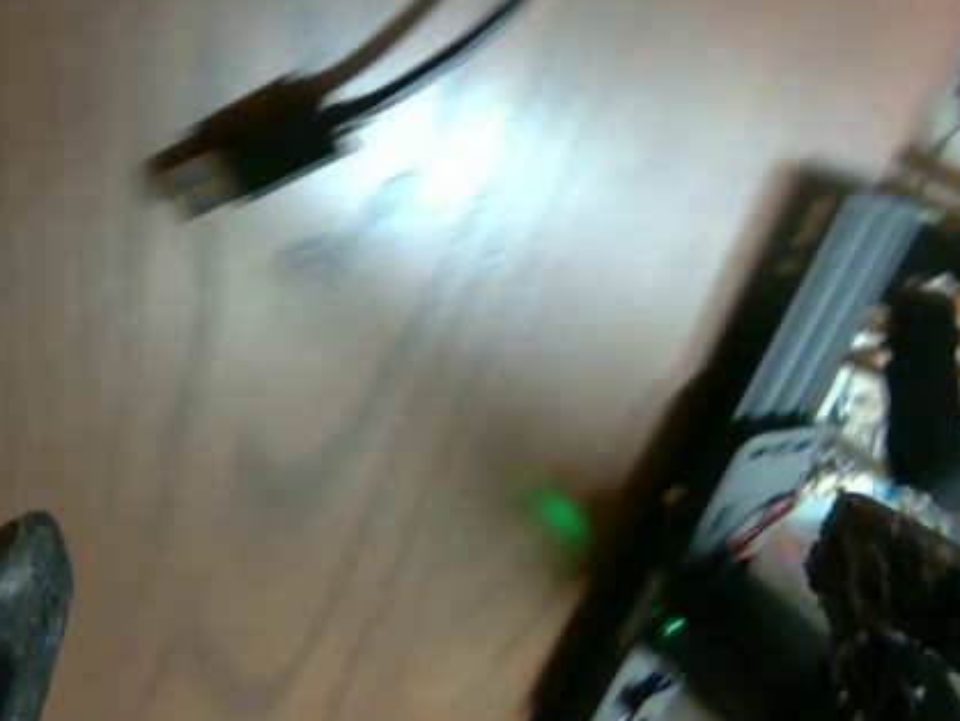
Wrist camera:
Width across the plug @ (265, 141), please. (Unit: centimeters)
Approximately 2.0 cm
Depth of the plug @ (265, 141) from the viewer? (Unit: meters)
Approximately 0.166 m
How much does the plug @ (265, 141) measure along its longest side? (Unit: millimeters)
Approximately 41 mm
